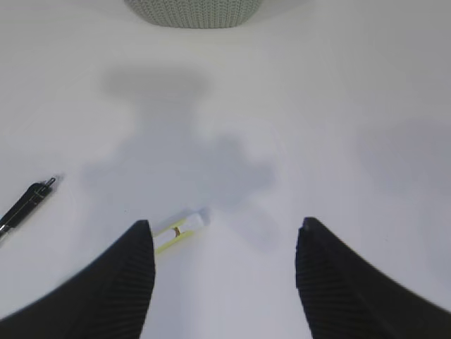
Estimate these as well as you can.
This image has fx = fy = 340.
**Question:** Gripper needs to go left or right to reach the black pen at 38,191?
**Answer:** left

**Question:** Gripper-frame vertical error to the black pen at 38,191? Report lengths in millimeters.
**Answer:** down: 76 millimeters

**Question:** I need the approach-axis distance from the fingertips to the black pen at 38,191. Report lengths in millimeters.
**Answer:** 161 millimeters

